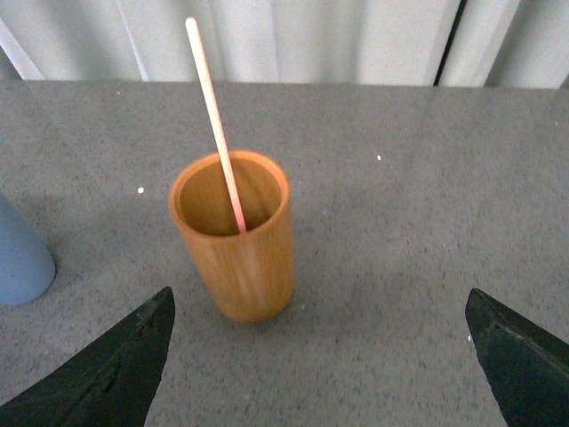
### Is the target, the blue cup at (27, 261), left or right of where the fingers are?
left

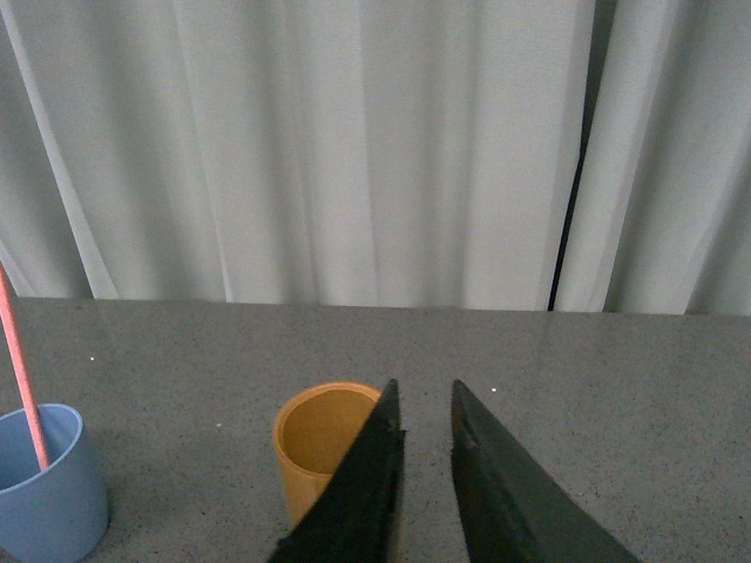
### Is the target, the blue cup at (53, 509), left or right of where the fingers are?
left

